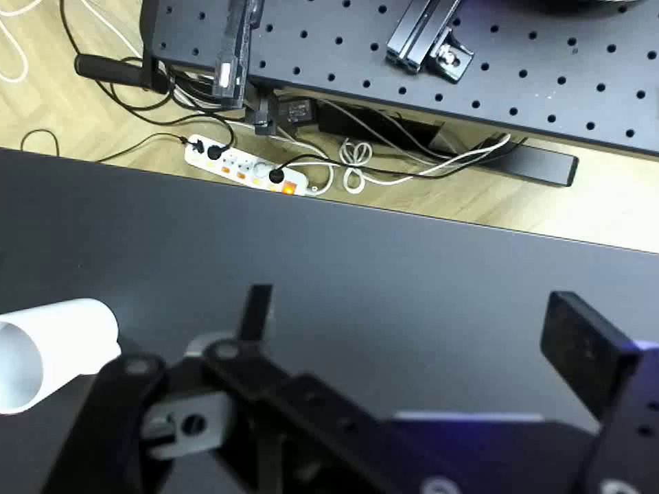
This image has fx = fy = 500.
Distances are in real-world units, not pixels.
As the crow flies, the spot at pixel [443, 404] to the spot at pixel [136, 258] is 35.3 cm.
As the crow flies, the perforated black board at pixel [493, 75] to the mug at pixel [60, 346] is 46.7 cm.
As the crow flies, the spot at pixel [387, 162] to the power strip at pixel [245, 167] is 37.6 cm.
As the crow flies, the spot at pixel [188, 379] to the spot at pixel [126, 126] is 153.0 cm.
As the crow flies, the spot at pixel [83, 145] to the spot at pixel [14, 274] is 108.4 cm.
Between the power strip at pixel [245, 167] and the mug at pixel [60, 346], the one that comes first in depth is the mug.
